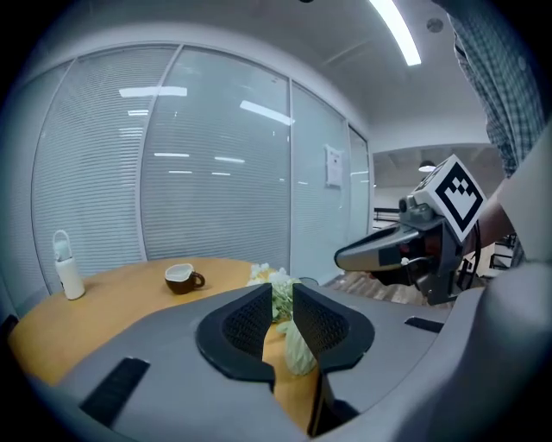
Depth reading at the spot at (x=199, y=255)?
29.7 inches
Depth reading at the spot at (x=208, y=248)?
30.9 inches
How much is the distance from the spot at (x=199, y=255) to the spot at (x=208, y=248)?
2.8 inches
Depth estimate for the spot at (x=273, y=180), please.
40.1 inches
